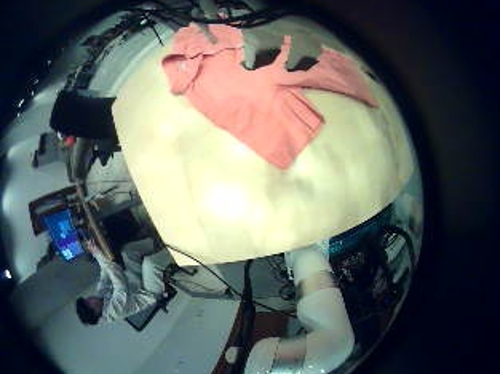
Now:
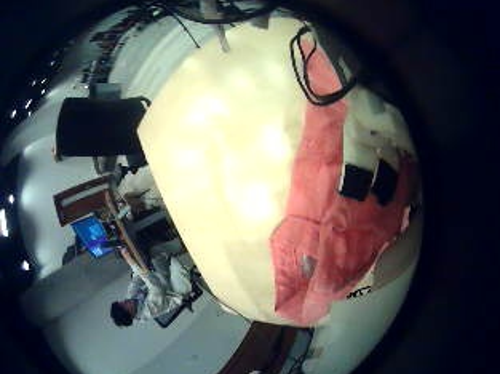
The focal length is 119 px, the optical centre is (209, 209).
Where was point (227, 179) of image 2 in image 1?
[157, 105]
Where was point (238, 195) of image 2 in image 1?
[162, 110]
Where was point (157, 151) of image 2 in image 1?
[121, 111]
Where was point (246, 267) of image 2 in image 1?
[175, 167]
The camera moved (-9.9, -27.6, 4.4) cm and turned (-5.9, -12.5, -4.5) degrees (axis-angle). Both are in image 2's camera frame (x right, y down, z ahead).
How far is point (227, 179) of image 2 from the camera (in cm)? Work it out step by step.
In image 1: (157, 105)
Lens distortion: too large to triangulate
Depth by eye: about 19.7 cm
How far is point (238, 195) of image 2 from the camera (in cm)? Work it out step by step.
In image 1: (162, 110)
Lens distortion: too large to triangulate
Depth by eye: about 19.6 cm
